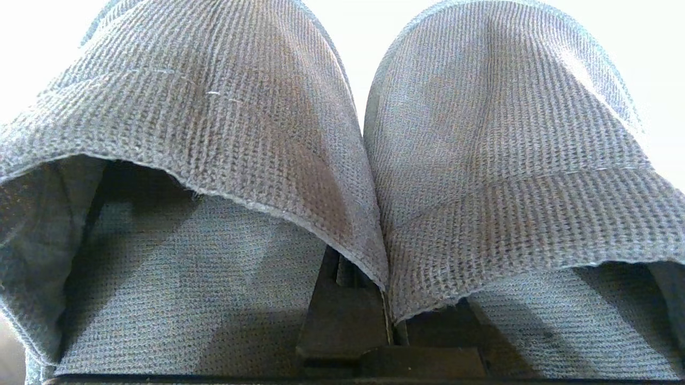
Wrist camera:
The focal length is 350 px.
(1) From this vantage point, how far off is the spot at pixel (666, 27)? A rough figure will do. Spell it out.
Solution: Sixteen inches.
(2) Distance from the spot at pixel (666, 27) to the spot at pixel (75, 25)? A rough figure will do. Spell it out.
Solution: Twenty-seven inches.
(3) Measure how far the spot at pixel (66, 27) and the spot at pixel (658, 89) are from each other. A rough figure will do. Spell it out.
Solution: Twenty-eight inches.
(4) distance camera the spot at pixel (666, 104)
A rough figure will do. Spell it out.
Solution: Seventeen inches.
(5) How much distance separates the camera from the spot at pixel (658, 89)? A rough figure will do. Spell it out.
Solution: Seventeen inches.
